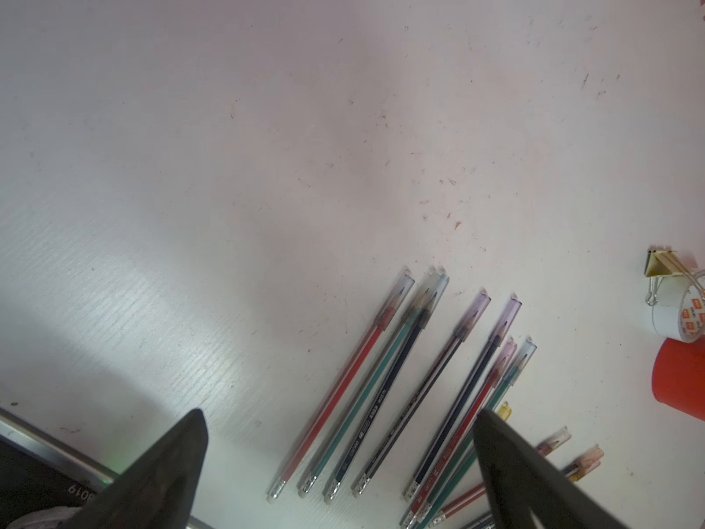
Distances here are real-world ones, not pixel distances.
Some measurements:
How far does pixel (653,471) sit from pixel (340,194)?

approx. 636 mm

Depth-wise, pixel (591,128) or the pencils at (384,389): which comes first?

the pencils at (384,389)

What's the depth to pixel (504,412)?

approx. 323 mm

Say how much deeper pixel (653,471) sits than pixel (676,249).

approx. 63 mm

